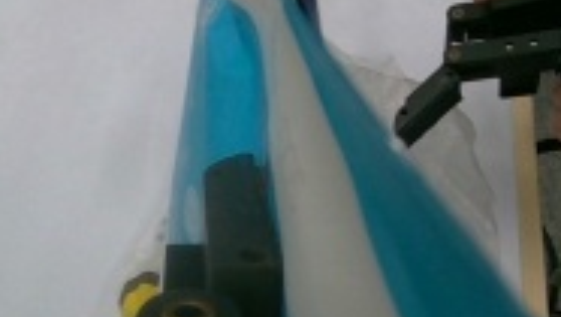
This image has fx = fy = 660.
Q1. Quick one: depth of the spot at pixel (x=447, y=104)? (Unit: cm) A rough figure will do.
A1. 34

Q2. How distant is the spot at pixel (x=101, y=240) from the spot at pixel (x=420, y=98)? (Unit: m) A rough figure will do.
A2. 0.20

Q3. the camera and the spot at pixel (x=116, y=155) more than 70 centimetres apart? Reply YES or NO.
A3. NO

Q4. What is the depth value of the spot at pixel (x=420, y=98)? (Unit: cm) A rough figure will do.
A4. 34

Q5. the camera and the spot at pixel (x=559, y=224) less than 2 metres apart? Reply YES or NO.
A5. YES

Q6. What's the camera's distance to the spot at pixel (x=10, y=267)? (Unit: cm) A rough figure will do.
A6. 37

